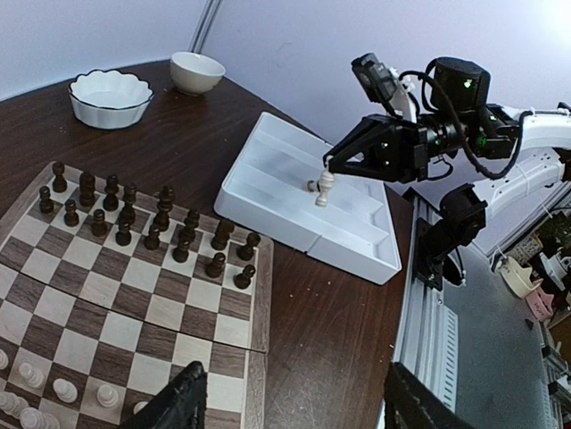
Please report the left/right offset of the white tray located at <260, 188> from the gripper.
5.2 centimetres to the left
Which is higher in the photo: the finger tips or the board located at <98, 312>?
the board located at <98, 312>
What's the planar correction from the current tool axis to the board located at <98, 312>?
16.1 centimetres to the left; 6.2 centimetres down
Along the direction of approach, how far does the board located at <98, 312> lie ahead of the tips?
9.0 centimetres
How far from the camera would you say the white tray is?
43.1 centimetres
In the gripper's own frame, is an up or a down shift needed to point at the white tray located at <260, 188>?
down
